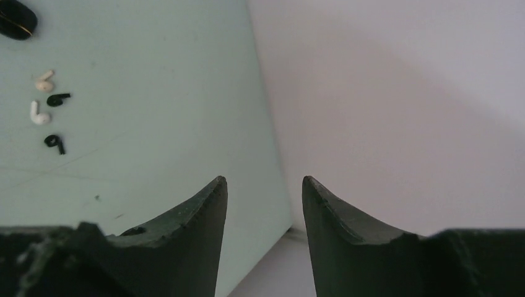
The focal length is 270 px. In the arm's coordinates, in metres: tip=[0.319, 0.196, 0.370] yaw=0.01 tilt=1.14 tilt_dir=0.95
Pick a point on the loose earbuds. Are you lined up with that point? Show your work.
Loose earbuds: at (39, 115)
Going straight down, the gripper lands at: (64, 152)
Gap right in the picture ≈ -0.026 m
Gap up in the picture ≈ 0.051 m
Picture right, in the arm's axes = (cos(yaw), sin(yaw)) = (cos(0.01), sin(0.01)) = (1.000, 0.010)
Picture up, in the arm's axes = (-sin(yaw), cos(yaw)) = (-0.010, 1.000)
Move = gap right × picture right + gap up × picture up = -0.026 × (1.000, 0.010) + 0.051 × (-0.010, 1.000) = (-0.027, 0.051) m
Target = tip + move = (0.319, 0.196) + (-0.027, 0.051) = (0.292, 0.247) m
Length of the move = √((-0.027)² + 0.051²) = 0.058 m
Lined up (within 0.02 m)? 0.058 ≥ 0.02, so no
